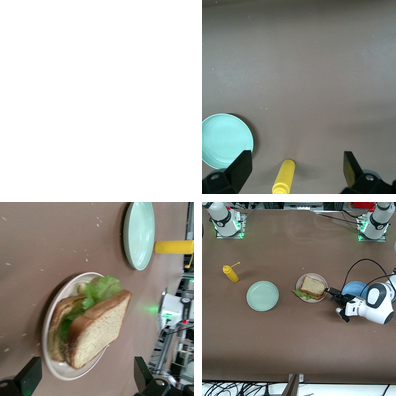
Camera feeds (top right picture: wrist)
on the wrist cam picture how far up or down is the yellow squeeze bottle located at (284,177) from where the fingers aim
A. 200 mm up
B. 200 mm down
B.
Would the gripper have to move left or right to meet the yellow squeeze bottle located at (284,177)?
A. right
B. left
B.
For this image, determine the depth of the yellow squeeze bottle located at (284,177).
A. 219 mm
B. 894 mm
C. 1804 mm
D. 443 mm
D.
